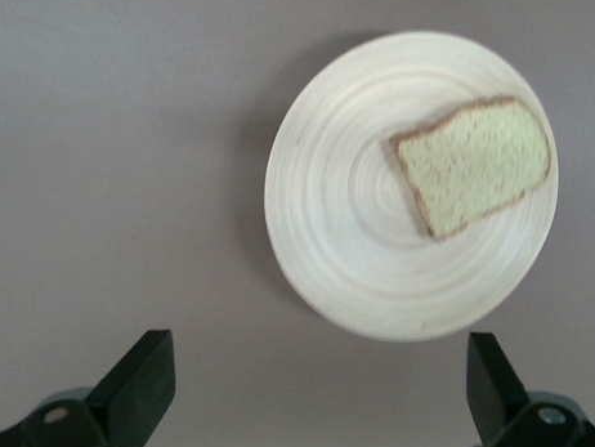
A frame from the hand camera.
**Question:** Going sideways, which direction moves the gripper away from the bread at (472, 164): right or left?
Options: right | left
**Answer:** left

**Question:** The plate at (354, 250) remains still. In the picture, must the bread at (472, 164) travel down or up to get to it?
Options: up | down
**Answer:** down

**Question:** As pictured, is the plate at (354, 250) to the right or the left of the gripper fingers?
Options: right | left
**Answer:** right

